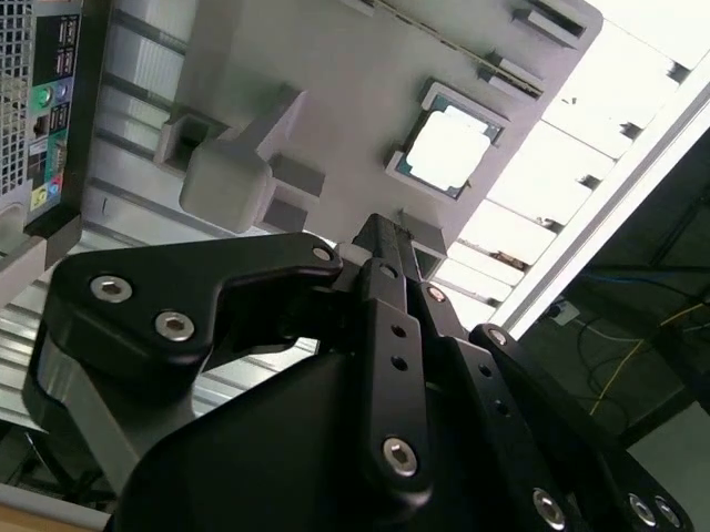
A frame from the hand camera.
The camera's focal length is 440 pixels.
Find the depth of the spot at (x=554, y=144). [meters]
0.296 m
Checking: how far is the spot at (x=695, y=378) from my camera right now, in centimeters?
121.3 cm
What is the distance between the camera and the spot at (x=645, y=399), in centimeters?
157.3 cm
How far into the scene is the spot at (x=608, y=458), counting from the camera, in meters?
0.086 m
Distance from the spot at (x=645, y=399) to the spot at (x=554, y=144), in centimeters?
167.5 cm
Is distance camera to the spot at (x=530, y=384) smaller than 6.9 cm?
No
